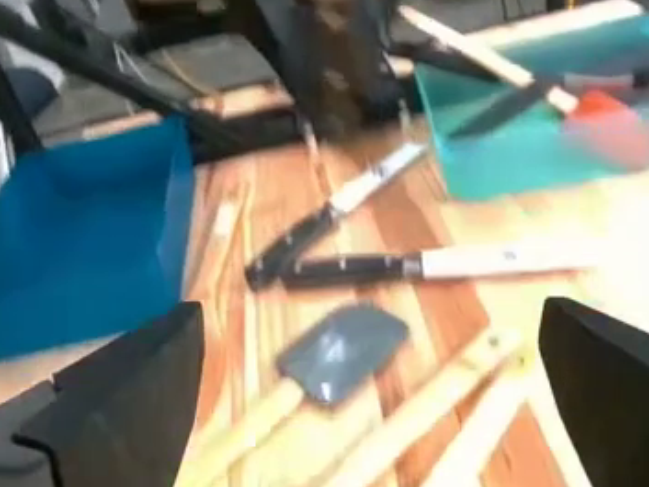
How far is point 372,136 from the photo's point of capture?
2.140 feet

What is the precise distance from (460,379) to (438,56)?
14.01 inches

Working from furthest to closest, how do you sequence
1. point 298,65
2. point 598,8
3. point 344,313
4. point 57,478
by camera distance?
point 598,8 → point 344,313 → point 298,65 → point 57,478

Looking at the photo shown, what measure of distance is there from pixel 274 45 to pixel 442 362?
239mm

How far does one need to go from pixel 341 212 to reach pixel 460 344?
7.19 inches

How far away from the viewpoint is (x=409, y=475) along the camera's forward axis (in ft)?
1.127

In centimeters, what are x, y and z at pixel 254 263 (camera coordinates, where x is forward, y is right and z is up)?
(50.0, -5.8, -1.6)

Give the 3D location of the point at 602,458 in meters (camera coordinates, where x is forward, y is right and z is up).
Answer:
(0.089, 0.041, -0.032)

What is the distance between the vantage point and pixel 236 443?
37.9cm

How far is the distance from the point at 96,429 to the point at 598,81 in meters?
0.583

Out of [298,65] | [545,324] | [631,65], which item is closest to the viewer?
[545,324]

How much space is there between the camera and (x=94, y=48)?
2.038 ft

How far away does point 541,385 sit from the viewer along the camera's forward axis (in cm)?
37.0

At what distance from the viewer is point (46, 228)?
62.9cm

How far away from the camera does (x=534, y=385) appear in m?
0.370

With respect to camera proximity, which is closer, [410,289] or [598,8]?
[410,289]

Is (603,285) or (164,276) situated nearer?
(603,285)

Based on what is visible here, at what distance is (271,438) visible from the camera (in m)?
0.381

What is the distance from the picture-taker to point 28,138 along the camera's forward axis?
2.106 feet

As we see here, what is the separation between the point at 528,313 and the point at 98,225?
1.436 ft

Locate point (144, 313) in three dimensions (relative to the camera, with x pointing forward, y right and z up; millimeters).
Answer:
(470, -141, -54)

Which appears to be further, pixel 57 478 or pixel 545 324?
pixel 545 324

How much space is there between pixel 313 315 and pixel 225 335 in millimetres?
70
